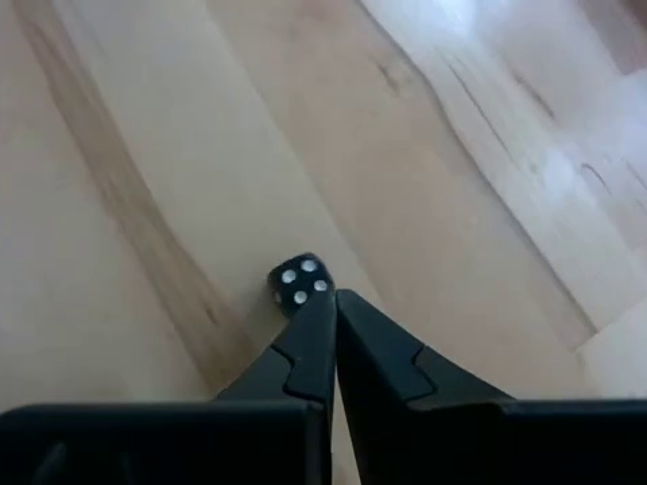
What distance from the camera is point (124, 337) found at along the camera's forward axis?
11.1 cm

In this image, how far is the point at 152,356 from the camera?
11.1 cm

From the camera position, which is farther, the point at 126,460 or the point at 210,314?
the point at 210,314

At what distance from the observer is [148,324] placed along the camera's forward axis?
4.46 inches

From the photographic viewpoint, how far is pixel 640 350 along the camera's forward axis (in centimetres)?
14.3

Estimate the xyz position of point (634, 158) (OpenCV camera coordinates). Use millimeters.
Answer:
(113, -31, 166)

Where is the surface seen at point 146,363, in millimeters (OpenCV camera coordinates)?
(-46, 31, 110)

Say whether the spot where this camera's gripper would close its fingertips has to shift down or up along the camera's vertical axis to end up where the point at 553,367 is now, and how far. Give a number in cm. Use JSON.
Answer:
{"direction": "down", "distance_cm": 1.9}

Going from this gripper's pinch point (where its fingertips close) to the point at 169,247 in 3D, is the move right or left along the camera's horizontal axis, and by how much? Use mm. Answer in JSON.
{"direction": "left", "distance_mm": 48}

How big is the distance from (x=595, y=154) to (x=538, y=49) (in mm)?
46

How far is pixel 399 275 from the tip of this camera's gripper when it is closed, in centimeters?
3.0

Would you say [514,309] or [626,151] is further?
[626,151]

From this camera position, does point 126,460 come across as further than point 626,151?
No

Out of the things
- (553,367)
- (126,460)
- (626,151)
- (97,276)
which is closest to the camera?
(126,460)

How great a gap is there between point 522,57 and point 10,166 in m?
0.177

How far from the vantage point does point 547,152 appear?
0.158 m

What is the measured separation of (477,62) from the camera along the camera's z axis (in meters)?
0.164

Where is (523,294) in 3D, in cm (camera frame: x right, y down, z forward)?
(6.2, 1.6, 14.0)

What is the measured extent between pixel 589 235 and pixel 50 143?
0.172m

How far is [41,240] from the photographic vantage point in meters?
0.113

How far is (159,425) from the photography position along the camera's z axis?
3.3cm

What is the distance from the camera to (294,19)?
0.499 ft

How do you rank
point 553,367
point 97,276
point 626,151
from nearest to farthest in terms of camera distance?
point 97,276
point 553,367
point 626,151

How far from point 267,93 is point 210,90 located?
1.8 centimetres

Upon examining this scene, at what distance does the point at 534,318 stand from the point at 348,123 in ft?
0.277

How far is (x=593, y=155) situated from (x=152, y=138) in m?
0.151

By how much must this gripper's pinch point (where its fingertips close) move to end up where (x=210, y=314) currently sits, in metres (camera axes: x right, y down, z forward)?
(-0.035, 0.001, 0.008)
